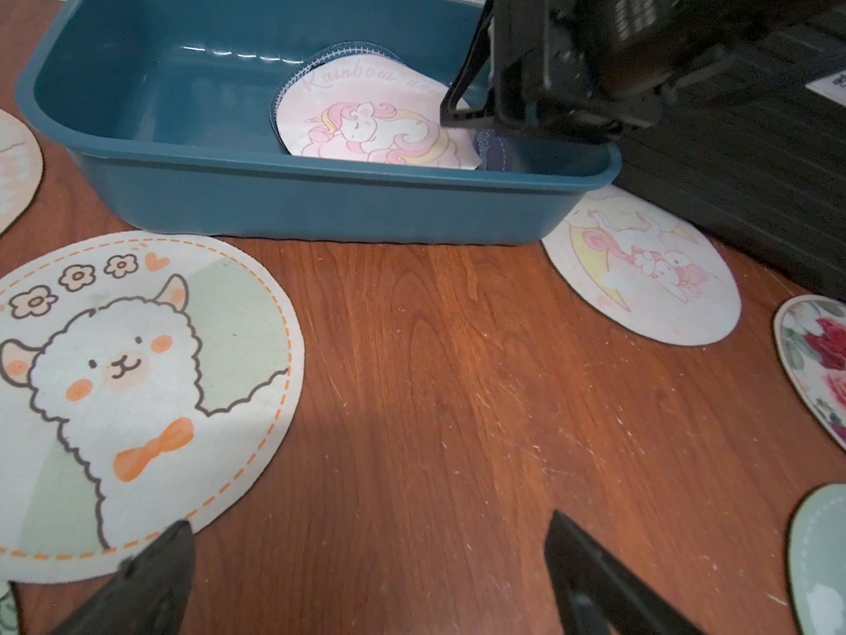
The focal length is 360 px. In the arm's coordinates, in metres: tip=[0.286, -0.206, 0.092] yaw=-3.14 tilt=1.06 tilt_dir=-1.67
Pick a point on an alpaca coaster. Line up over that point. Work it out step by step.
Alpaca coaster: at (93, 385)
Going straight down, the gripper lands at: (343, 548)
Error right in the picture: about -0.127 m
Error up in the picture: about 0.064 m
Picture right, in the arm's axes = (cos(yaw), sin(yaw)) = (cos(-3.14), sin(-3.14)) = (-1.000, -0.002)
Picture up, in the arm's axes = (-sin(yaw), cos(yaw)) = (0.002, -1.000)
Move = error right * picture right + error up * picture up = -0.127 * (-1.000, -0.002) + 0.064 * (0.002, -1.000) = (0.127, -0.064) m
Goal = tip + move = (0.286, -0.206) + (0.127, -0.064) = (0.413, -0.270) m
Distance to move = sqrt(0.127^2 + (-0.064)^2) = 0.142 m
Lined up already (within 0.02 m)? 0.142 >= 0.02, so no
